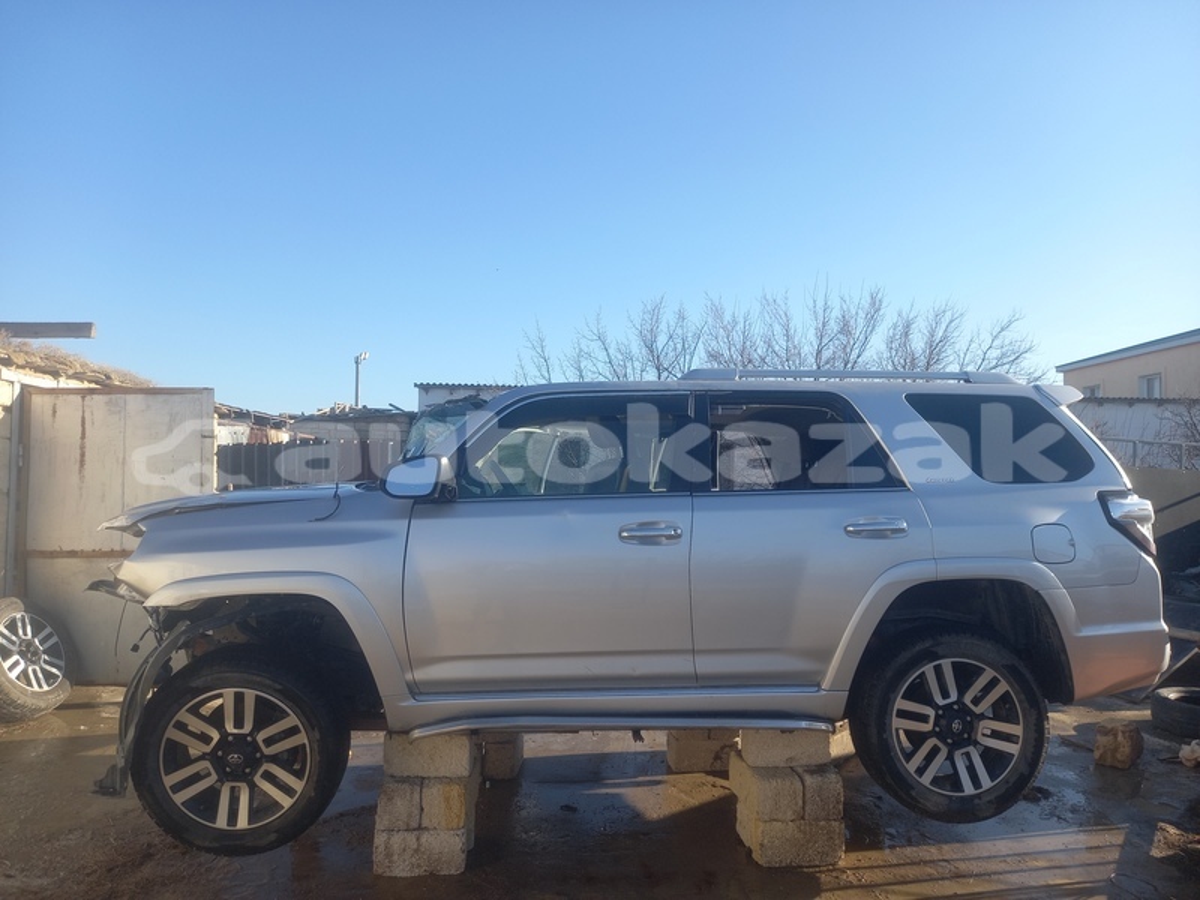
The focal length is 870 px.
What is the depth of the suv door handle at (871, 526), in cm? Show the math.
Opposite edges: (843, 528), (908, 528)
Actual size: about 25.0 cm
Size in the image = 908 - 843 = 65 px
Distance from the camera = focal length * actual size / size in the image = 870 * 25.0 / 65 = 334.6 cm
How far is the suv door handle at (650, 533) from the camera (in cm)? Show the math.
Opposite edges: (618, 533), (683, 533)
Actual size: about 25.2 cm
Size in the image = 683 - 618 = 65 px
Distance from the camera = focal length * actual size / size in the image = 870 * 25.2 / 65 = 337.3 cm
